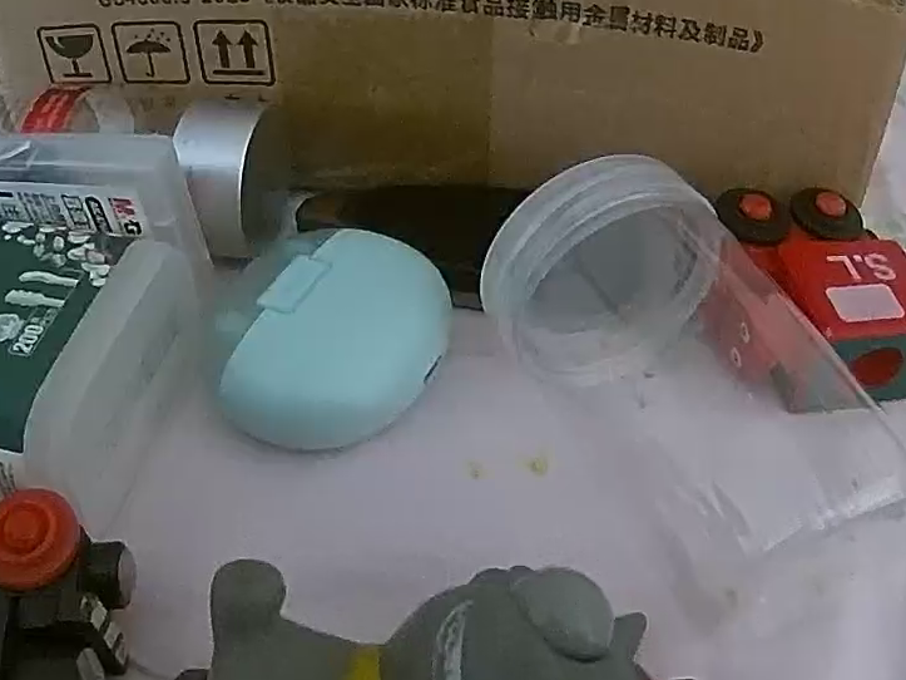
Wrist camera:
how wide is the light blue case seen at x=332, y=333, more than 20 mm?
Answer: yes
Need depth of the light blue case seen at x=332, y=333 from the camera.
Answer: 188 mm
